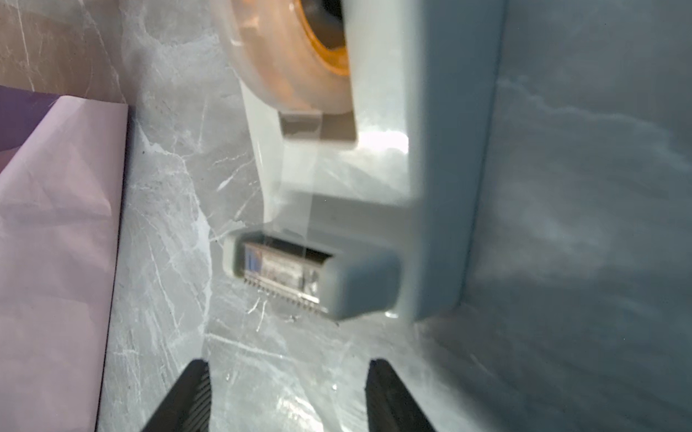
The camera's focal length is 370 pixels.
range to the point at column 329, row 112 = 7.9 cm
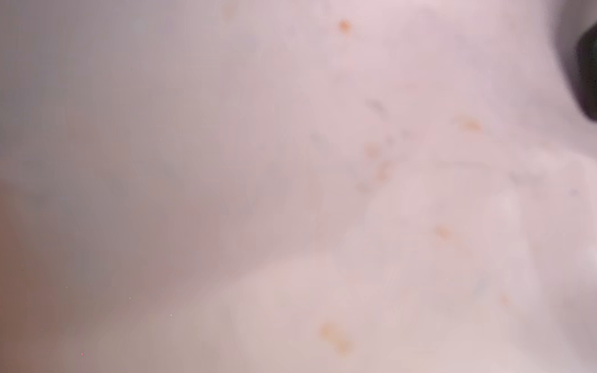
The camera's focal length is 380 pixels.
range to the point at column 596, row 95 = 6.3 cm
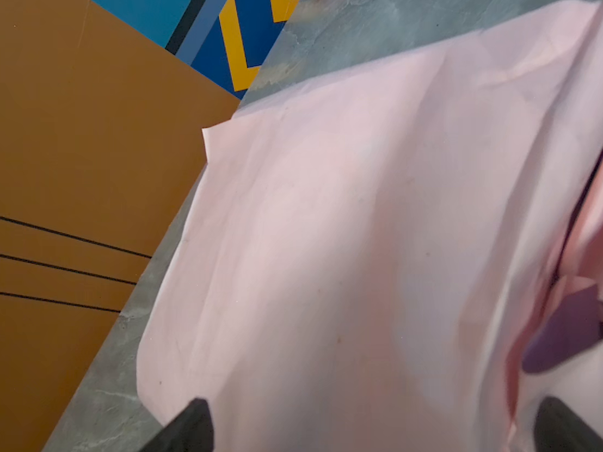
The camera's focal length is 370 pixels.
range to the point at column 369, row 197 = 12.1 cm
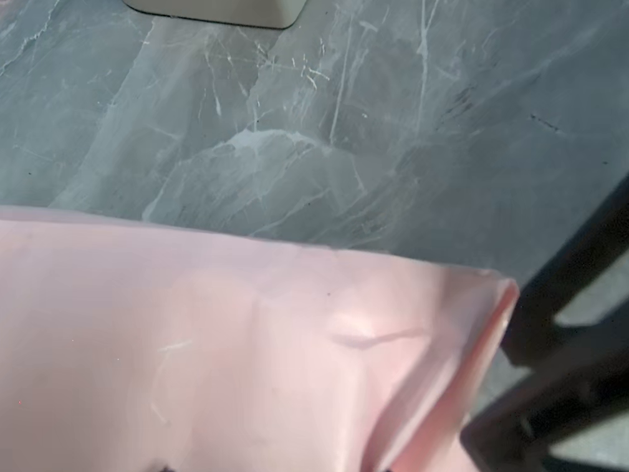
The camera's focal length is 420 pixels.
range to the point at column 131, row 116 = 22.7 cm
